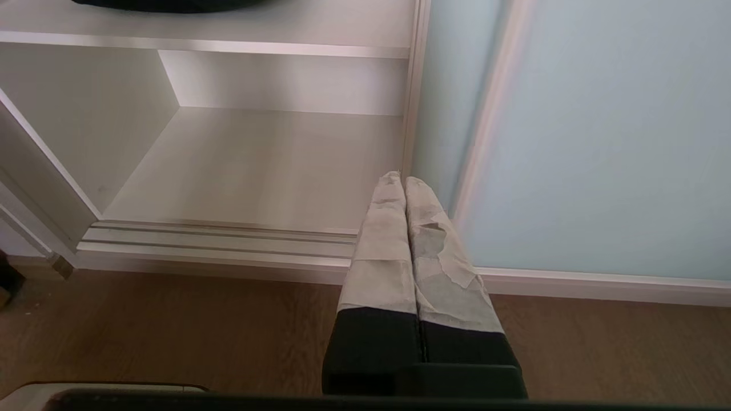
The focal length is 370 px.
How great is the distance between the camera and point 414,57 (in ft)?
1.59

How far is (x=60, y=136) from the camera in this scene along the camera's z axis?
0.78 m

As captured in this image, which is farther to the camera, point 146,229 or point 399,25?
point 146,229

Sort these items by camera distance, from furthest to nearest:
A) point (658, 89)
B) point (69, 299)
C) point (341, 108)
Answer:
point (341, 108) > point (69, 299) > point (658, 89)

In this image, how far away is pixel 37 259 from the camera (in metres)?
0.84

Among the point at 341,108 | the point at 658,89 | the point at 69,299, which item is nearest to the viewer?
the point at 658,89

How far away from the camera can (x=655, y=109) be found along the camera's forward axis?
52.7 centimetres

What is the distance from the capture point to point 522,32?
18.19 inches

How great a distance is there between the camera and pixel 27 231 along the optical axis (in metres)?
0.78

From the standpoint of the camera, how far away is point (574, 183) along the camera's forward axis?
25.32 inches

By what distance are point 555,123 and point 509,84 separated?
0.348 ft

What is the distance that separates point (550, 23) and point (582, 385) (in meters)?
0.71

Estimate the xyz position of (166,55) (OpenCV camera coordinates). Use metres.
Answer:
(-0.578, -0.432, 1.069)

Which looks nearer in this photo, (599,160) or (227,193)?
(599,160)

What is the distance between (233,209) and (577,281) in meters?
0.83

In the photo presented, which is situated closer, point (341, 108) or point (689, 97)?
point (689, 97)

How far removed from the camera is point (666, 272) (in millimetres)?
821

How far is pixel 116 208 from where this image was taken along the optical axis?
925 mm

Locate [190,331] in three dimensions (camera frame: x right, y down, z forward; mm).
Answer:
(-380, 270, 797)

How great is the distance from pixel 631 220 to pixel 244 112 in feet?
3.47

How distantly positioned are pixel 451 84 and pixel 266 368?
2.082ft

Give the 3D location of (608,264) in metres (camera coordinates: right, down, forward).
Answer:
(0.525, 0.129, 0.809)

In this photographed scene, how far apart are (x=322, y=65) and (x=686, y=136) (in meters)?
0.83
